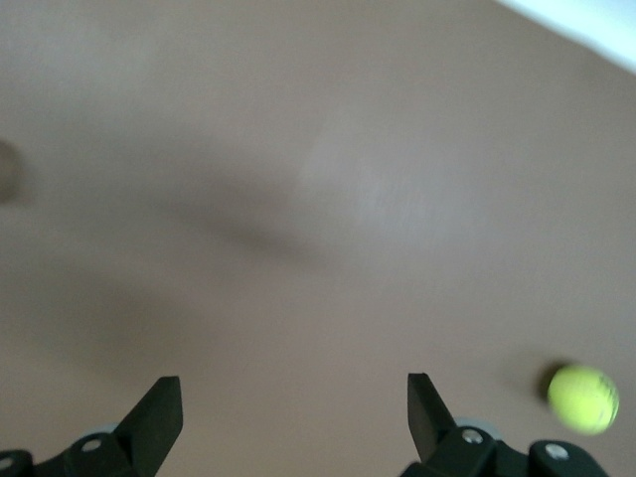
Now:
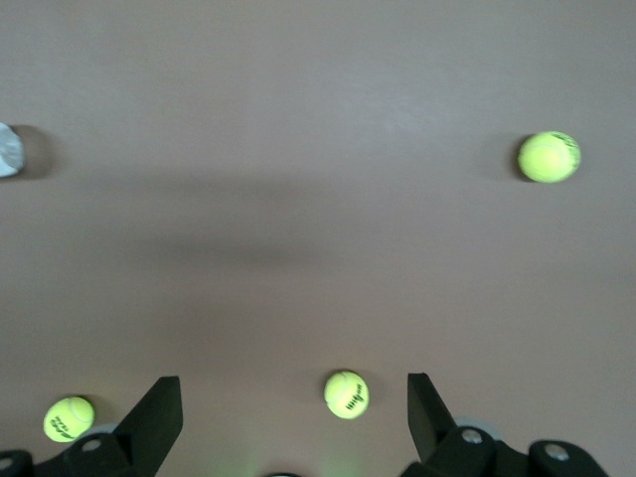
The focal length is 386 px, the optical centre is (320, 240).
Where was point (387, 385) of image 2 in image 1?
out of view
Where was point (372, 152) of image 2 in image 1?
[390, 319]
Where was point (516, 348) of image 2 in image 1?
out of view
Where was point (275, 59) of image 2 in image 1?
[324, 183]
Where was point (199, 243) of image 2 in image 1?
[153, 346]
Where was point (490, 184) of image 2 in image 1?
[502, 396]
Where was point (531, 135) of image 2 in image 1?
[561, 362]
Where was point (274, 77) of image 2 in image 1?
[315, 201]
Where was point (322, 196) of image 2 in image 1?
[317, 345]
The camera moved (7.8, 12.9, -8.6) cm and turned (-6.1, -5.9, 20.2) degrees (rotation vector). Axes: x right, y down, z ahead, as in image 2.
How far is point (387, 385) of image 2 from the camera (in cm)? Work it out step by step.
In image 1: out of view, so can't triangulate
Depth ≈ 64.4 cm
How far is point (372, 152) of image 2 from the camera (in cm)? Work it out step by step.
In image 1: (390, 319)
Lens distortion: small
With the camera's turn undone = (390, 319) rotated by (6.1, 5.9, -20.2) degrees = (446, 243)
Disparity in y = 243 - 152 = 91 px
Pixels from centre = 243 - 240 = 3 px
Depth = (focal length × move down - pixels from centre × move ahead) / disparity = (386 × 12.9 - 3 × (-8.6)) / 91 = (4979.4 - (-25.8)) / 91 = 5005.2 / 91 = 55.0 cm
